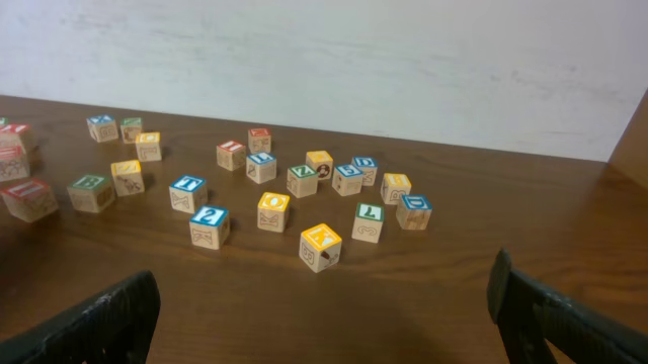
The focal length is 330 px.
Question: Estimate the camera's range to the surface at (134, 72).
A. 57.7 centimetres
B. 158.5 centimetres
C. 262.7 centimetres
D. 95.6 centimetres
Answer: A

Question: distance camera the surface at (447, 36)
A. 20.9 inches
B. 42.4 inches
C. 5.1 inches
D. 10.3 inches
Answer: A

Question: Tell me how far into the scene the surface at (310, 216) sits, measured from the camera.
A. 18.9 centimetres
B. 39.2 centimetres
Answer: B

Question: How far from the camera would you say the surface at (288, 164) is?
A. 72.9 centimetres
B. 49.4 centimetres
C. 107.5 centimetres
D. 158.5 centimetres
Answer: B

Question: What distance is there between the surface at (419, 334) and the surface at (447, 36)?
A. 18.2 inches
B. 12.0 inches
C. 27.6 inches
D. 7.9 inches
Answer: A

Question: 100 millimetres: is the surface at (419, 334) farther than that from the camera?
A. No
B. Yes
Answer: B

